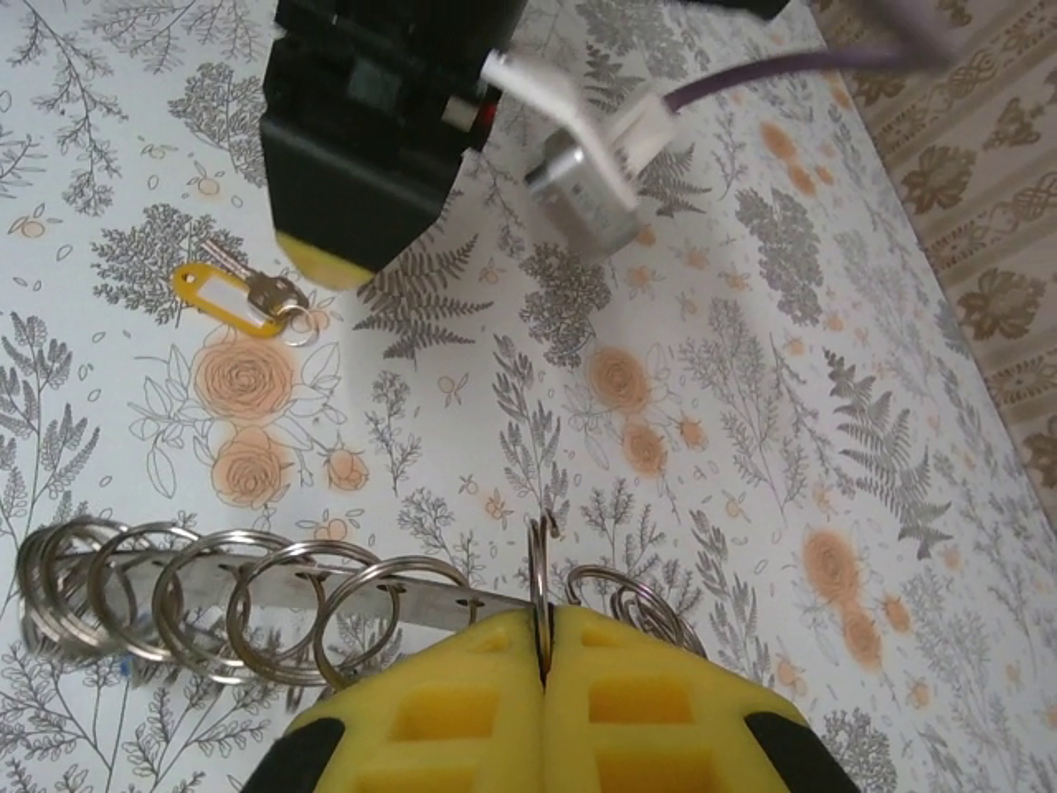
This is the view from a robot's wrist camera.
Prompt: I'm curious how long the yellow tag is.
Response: 4.9 centimetres

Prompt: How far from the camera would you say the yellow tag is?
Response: 27.9 centimetres

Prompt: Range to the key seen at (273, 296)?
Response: 29.0 centimetres

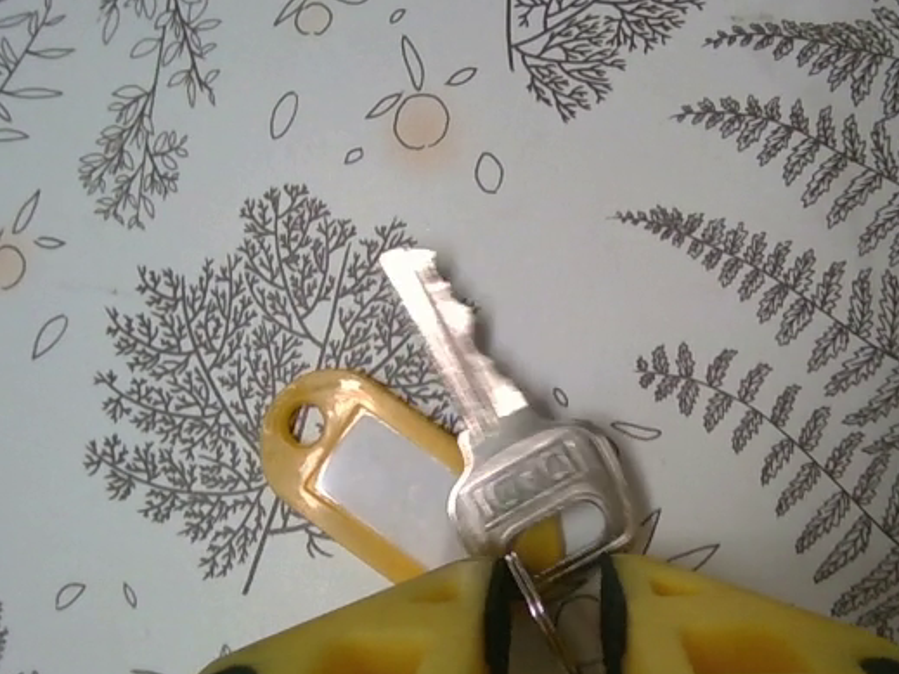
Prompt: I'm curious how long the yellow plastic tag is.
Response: 3.3 centimetres

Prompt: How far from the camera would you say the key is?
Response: 9.8 centimetres

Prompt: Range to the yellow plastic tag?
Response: 10.0 centimetres

